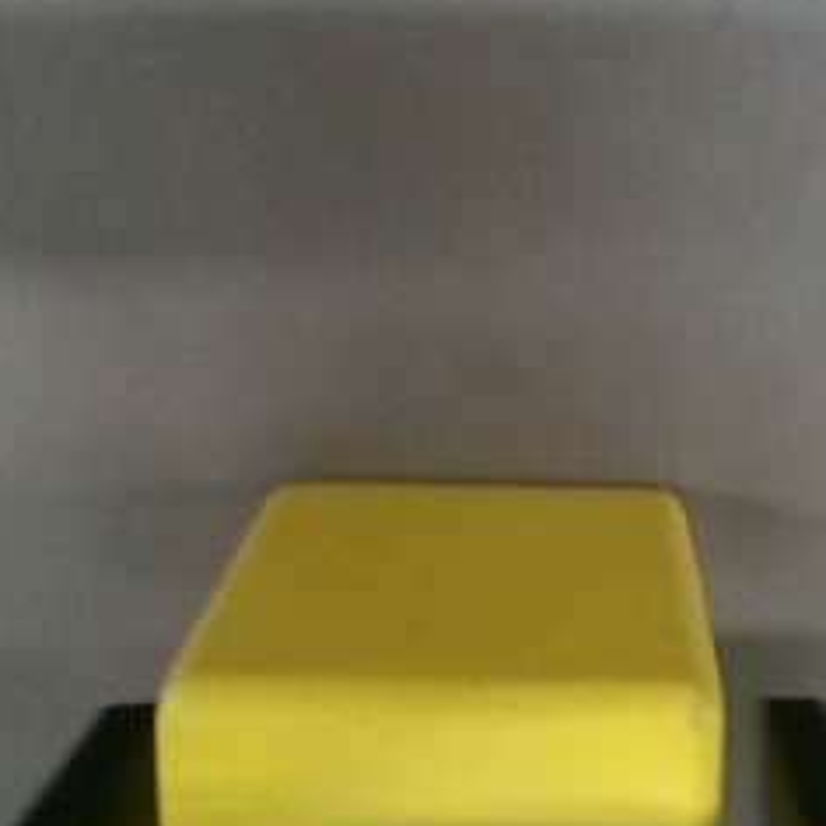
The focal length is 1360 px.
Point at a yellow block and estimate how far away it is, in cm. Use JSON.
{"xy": [442, 712], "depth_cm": 11.2}
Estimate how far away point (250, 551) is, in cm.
13.9
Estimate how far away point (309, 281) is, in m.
0.150
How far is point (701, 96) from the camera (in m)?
0.145
